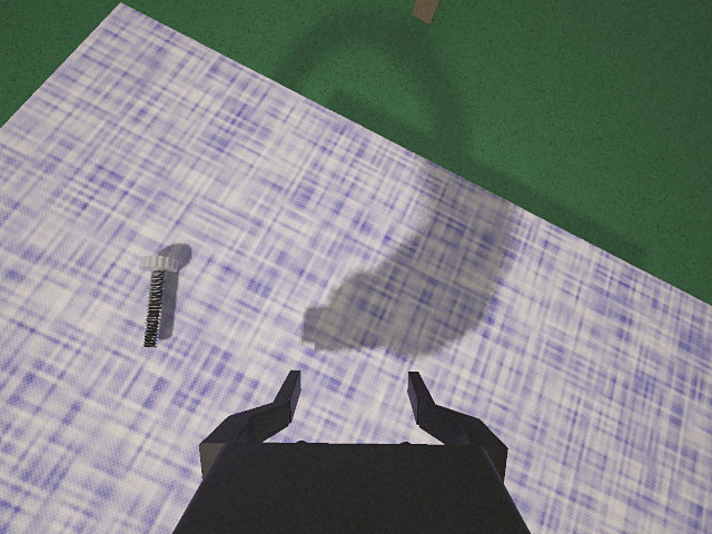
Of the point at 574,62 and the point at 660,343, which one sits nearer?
the point at 660,343

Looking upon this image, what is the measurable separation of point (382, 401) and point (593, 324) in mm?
170

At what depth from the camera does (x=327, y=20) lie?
1185mm

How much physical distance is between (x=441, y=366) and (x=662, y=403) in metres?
0.171

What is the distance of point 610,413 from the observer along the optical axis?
0.678 ft

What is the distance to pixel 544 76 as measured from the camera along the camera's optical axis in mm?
1286

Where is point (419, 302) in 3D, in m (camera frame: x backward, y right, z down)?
(-0.204, 0.045, 0.024)

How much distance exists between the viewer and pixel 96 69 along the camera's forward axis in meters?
0.206

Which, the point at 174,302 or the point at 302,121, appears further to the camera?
the point at 302,121

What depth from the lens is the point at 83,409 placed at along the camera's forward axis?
0.539 feet

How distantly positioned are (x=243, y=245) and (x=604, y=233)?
1439mm

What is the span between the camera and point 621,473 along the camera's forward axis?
0.199 m

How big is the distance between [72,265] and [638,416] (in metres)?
0.391

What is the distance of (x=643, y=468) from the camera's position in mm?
202

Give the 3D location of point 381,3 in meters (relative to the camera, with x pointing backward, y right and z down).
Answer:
(-1.242, 0.106, -1.119)

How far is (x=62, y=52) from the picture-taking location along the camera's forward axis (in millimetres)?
1002

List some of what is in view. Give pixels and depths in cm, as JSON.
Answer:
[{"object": "bolt", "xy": [156, 293], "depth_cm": 17.0}]

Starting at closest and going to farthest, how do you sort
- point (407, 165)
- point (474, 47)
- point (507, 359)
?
1. point (507, 359)
2. point (407, 165)
3. point (474, 47)
